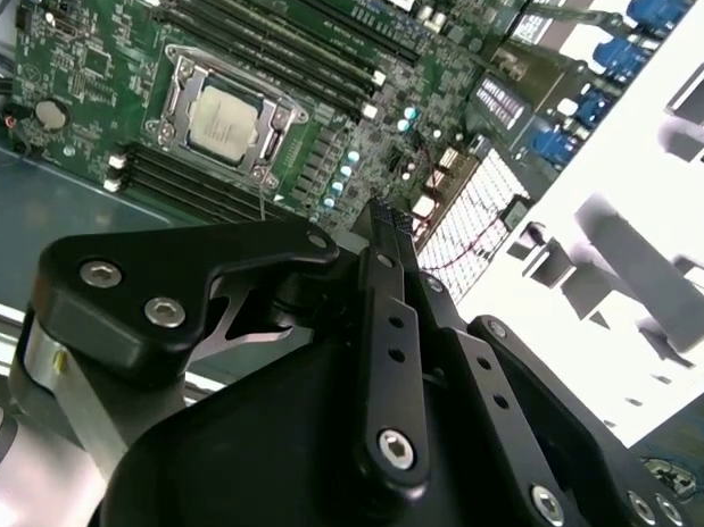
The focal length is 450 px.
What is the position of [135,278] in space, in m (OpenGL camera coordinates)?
(-0.036, -0.003, -0.075)

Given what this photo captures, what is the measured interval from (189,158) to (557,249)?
0.29 metres

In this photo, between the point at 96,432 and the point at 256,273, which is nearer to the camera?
the point at 96,432

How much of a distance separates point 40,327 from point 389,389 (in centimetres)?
5.7

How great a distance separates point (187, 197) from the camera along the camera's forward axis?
1.141 ft

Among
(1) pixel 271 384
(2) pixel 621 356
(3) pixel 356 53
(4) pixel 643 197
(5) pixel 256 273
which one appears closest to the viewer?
(1) pixel 271 384

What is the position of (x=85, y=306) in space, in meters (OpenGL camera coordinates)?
(-0.039, -0.006, -0.066)

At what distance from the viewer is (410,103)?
308mm

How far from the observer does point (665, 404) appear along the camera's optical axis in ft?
1.61

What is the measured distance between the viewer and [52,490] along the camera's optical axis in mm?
362

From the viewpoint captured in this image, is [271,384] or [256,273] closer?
[271,384]

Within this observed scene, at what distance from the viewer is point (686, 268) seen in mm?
379

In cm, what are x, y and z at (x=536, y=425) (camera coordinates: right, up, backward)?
(4.0, -3.5, -9.8)

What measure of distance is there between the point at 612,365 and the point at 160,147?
0.47 m

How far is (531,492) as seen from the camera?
0.210ft

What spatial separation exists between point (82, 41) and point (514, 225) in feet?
0.97

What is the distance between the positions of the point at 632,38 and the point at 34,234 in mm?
339

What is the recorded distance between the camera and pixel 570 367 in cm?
46.3

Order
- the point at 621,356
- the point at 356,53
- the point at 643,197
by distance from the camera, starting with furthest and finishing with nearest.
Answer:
the point at 621,356
the point at 643,197
the point at 356,53

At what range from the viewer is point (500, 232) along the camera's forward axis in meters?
0.21

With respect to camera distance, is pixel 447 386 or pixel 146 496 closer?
pixel 146 496

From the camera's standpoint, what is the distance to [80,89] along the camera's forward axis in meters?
0.31

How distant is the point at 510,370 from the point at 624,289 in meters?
0.32
